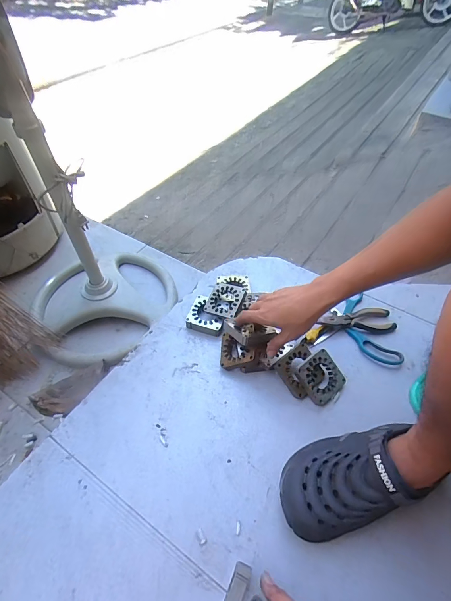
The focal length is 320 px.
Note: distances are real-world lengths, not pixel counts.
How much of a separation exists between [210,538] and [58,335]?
24.81 inches

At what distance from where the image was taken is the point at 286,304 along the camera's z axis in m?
0.491

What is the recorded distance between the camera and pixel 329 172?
1.532m

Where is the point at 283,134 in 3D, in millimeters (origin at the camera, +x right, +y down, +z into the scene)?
(419, -1198, 2295)

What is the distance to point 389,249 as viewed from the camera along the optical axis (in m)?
0.398

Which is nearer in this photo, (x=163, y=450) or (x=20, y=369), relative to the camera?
(x=163, y=450)

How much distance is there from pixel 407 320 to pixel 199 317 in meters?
0.448

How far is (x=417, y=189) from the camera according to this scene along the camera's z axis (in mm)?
1192

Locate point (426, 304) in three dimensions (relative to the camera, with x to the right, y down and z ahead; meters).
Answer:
(0.439, 0.009, 0.696)

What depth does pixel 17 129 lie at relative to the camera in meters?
0.544

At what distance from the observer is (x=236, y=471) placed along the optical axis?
49.8 centimetres

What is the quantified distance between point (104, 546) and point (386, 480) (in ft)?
1.263

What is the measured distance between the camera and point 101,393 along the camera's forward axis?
57.0 cm

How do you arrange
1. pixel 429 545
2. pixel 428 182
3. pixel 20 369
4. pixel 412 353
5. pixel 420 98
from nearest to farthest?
1. pixel 429 545
2. pixel 412 353
3. pixel 20 369
4. pixel 428 182
5. pixel 420 98

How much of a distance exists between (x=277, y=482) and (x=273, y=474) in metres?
0.012

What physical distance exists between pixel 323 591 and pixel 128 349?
61.1 centimetres

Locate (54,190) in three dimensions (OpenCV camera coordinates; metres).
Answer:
(-0.325, -0.209, 0.608)

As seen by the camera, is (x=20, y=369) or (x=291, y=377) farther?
(x=20, y=369)

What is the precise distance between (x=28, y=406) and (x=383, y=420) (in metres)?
0.764

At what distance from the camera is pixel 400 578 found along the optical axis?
1.394 feet

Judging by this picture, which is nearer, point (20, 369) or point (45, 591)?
point (45, 591)

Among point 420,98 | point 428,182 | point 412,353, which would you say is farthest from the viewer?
point 420,98

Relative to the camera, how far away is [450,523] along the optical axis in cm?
45.5
